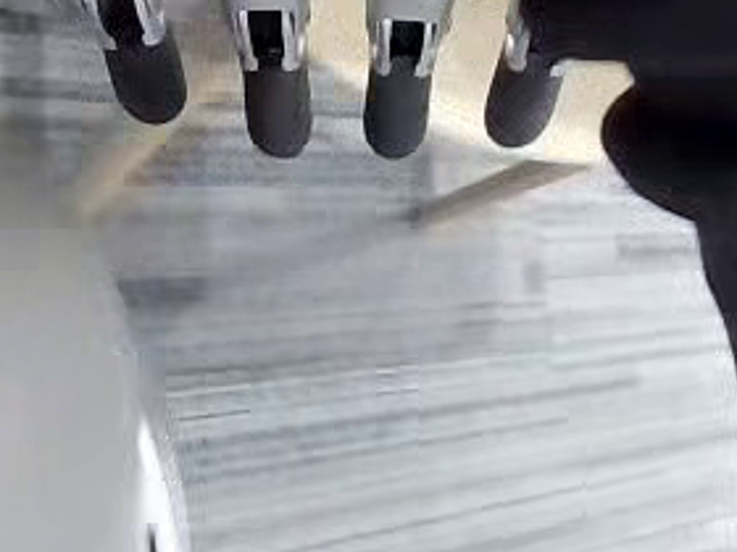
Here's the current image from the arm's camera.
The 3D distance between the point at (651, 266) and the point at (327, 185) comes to 36 centimetres.
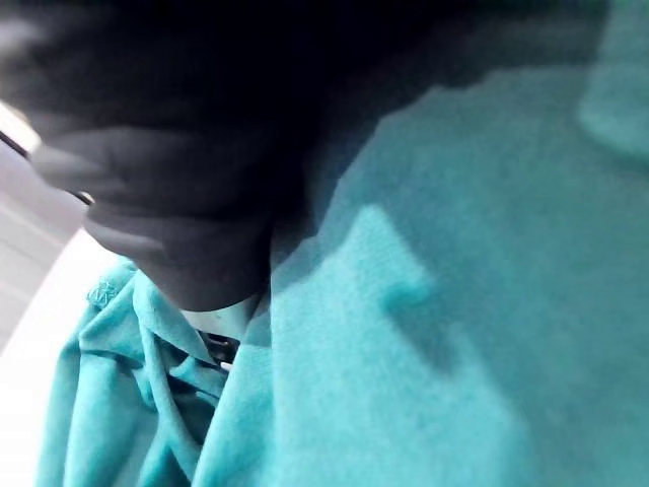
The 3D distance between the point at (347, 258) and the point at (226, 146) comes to 4 centimetres.
